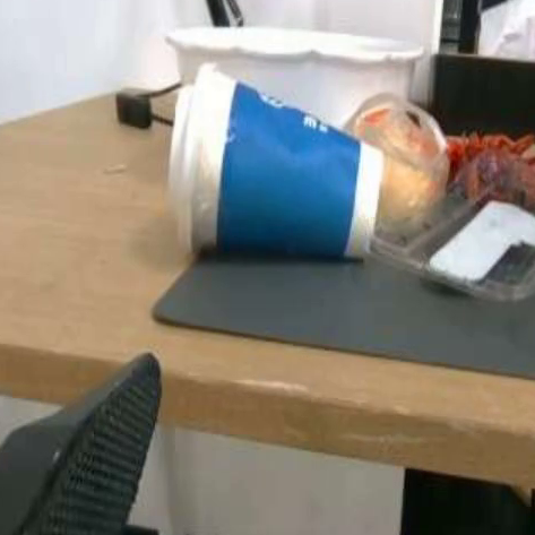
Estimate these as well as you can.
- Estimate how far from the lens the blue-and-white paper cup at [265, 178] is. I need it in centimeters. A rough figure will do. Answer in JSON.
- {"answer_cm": 31}
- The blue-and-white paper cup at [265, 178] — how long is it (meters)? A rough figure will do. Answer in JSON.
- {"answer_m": 0.12}
